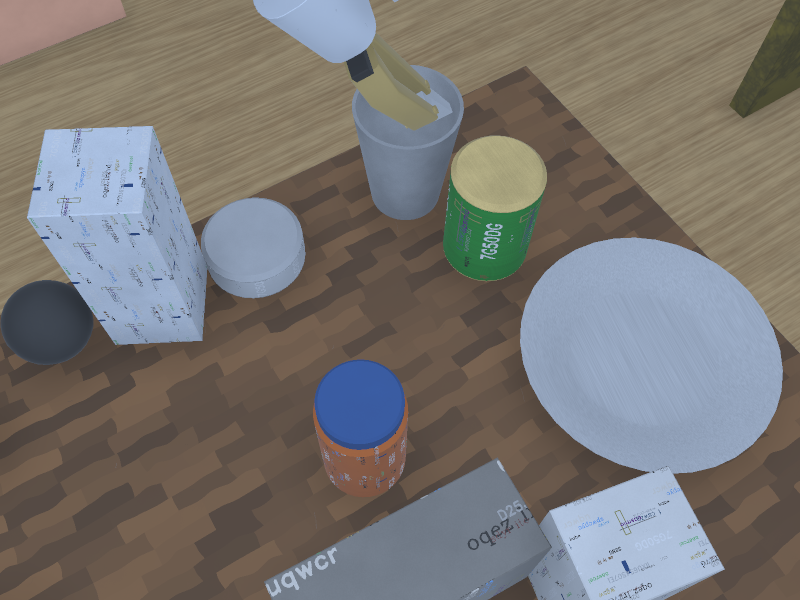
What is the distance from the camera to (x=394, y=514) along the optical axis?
1.588 feet

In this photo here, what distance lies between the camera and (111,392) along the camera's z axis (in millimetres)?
630

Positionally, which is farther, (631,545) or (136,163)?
(136,163)

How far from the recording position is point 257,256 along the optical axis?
0.652 metres

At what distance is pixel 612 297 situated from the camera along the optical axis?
2.208ft

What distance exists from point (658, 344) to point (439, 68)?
3.790 feet

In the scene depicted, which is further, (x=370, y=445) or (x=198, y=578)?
(x=198, y=578)

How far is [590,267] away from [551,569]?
0.893ft

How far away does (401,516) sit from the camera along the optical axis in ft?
1.587

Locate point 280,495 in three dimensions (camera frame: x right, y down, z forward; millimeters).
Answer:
(-89, 146, 592)

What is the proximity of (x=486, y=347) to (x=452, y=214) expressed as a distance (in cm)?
11.4

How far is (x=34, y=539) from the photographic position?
0.575m

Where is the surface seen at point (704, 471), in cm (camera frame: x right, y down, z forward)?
(23.3, 13.1, 60.5)

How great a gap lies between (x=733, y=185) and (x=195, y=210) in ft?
3.387

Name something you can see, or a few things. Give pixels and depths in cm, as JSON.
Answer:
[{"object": "plate", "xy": [651, 355], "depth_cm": 64.7}]

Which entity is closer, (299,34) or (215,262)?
(299,34)

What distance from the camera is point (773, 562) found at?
0.573 m

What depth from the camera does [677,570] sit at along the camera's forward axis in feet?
1.464
